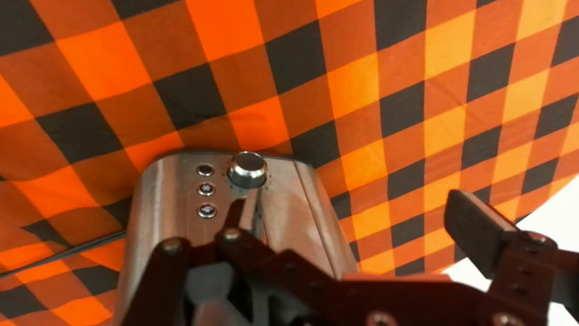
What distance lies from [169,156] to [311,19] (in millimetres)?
133

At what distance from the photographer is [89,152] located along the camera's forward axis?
233mm

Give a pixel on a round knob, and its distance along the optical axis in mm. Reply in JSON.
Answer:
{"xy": [248, 170], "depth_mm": 217}

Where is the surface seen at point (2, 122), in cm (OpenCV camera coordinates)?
(-18.2, -2.6, 21.0)

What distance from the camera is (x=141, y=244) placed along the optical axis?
179mm

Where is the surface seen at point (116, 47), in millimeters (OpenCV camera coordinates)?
(-106, -71, 201)

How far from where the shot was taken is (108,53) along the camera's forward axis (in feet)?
0.661

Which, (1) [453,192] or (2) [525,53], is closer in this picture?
(1) [453,192]

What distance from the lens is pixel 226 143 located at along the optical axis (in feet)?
0.835

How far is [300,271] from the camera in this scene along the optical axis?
91 mm

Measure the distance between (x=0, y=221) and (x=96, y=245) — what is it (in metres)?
0.066

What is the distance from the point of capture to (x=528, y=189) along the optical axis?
373mm

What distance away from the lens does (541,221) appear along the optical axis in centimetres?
41.7

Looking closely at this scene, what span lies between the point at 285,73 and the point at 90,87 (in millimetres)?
126

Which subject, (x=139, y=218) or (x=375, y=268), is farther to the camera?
(x=375, y=268)

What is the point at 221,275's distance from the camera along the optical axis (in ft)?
0.369

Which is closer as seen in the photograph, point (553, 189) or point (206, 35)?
point (206, 35)

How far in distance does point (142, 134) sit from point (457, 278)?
0.429 meters
